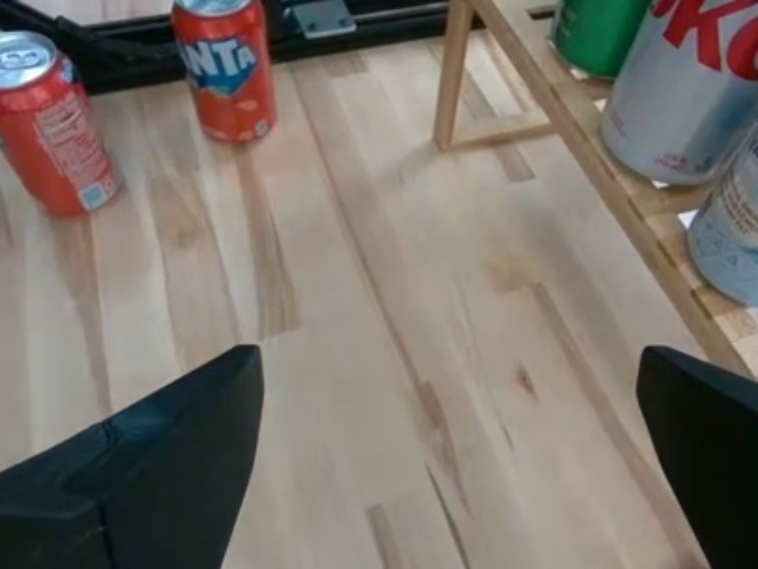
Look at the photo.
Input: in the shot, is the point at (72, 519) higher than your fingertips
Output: No.
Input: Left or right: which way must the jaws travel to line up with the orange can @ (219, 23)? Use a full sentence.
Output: Measured against the claw, the orange can @ (219, 23) lies left.
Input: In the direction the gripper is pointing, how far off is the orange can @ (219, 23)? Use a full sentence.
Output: Projected onto the approach axis, the distance from the fingertips to the orange can @ (219, 23) comes to 352 mm.
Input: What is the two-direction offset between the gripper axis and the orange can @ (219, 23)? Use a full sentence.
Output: In the gripper's frame, pointing the fingers straight at the orange can @ (219, 23) calls for a shift of 141 mm left and 70 mm up.
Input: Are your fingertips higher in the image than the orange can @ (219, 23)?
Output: No.
